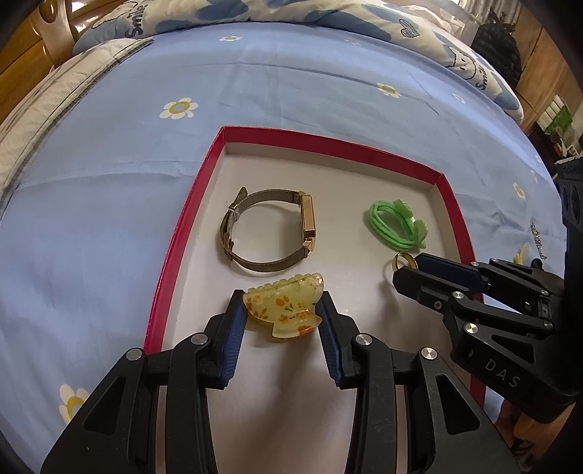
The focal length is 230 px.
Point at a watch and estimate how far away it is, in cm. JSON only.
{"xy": [243, 201], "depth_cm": 15.0}
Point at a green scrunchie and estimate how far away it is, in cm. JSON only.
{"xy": [415, 229], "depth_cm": 15.1}
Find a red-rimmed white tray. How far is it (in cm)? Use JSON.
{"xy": [282, 417], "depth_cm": 9.8}
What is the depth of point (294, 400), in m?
0.10
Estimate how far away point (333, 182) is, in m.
0.18
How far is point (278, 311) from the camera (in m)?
0.11
